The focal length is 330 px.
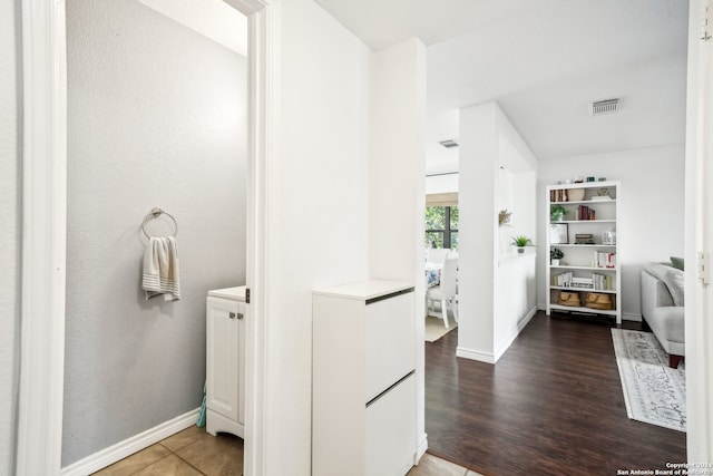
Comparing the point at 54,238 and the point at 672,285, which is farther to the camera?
the point at 672,285

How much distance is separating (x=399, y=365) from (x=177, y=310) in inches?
55.9

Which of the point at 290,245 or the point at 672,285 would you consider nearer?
the point at 290,245

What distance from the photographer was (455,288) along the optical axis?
4.66 metres

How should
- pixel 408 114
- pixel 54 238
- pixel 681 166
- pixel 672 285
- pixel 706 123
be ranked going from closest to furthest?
pixel 54 238, pixel 706 123, pixel 408 114, pixel 672 285, pixel 681 166

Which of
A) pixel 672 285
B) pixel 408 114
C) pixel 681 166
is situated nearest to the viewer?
pixel 408 114

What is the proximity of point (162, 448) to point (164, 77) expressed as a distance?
2.19 meters

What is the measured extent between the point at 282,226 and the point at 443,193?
18.4 feet

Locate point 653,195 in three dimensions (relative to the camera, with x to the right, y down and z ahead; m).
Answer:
(4.40, -0.63, 4.84)

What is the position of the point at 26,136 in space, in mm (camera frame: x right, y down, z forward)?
(-796, -244, 787)

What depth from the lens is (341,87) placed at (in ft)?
5.78

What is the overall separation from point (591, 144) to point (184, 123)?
5190 mm

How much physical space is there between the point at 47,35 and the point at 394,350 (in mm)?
1637

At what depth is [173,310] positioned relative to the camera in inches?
80.4

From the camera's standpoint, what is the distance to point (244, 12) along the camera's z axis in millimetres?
1364

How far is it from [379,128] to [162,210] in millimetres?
1413

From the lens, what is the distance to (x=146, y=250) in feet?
6.15

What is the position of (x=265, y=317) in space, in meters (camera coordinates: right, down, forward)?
(-0.38, 0.33, 1.36)

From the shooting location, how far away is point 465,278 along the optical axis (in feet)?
10.9

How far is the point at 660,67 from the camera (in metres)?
2.58

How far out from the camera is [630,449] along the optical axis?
188 centimetres

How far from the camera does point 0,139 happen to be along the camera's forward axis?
77 cm

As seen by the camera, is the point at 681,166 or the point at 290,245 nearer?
the point at 290,245
